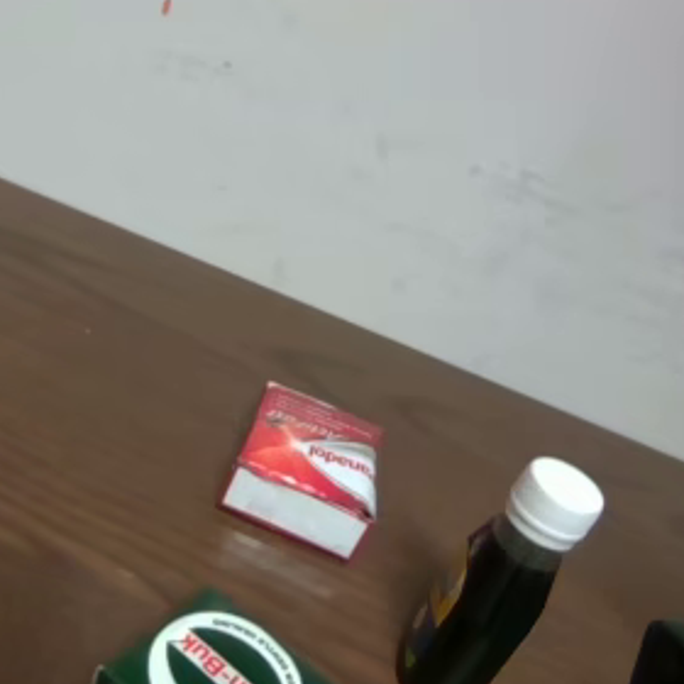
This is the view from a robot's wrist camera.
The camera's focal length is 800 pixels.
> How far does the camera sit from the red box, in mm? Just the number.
366
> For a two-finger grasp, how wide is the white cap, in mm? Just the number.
29
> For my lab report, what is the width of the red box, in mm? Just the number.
65
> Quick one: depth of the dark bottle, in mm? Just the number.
297
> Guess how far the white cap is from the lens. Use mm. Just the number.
277
